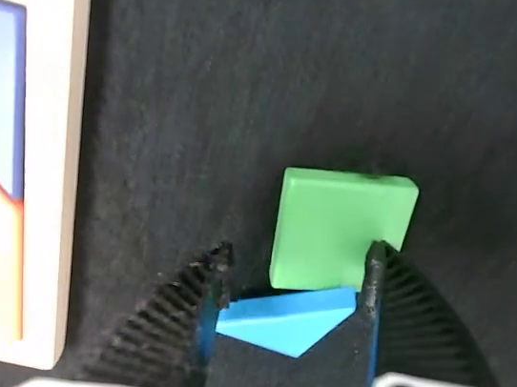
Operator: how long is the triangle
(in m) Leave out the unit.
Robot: 0.038
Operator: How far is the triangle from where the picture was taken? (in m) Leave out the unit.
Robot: 0.129
